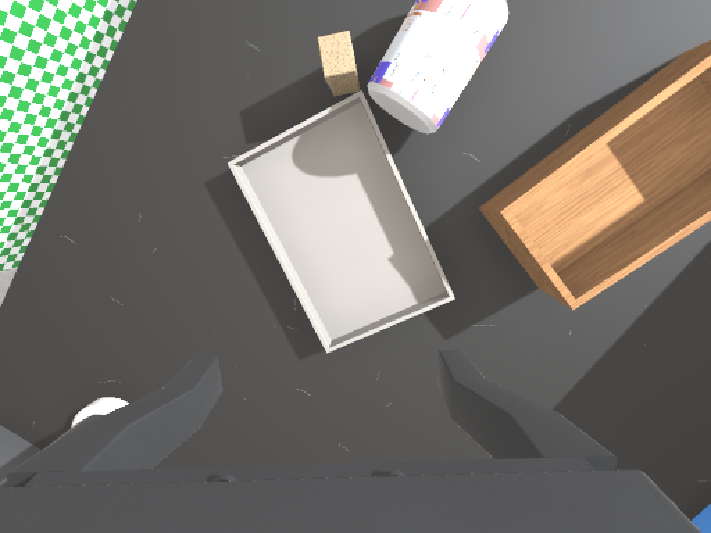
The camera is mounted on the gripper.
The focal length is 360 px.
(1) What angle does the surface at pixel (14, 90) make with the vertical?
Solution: About 0 degrees.
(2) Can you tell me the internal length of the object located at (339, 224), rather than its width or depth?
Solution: About 0.214 metres.
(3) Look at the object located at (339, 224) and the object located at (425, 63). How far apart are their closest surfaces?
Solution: About 0.005 metres.
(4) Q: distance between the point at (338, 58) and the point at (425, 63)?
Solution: About 0.072 metres.
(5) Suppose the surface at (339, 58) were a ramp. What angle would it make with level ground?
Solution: About 0 degrees.
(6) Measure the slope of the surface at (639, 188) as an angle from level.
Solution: About 0 degrees.
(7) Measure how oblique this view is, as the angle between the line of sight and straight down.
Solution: About 13 degrees.
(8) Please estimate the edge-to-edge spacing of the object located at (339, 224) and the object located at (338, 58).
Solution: About 0.006 metres.
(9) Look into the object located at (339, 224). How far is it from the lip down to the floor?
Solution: About 0.021 metres.
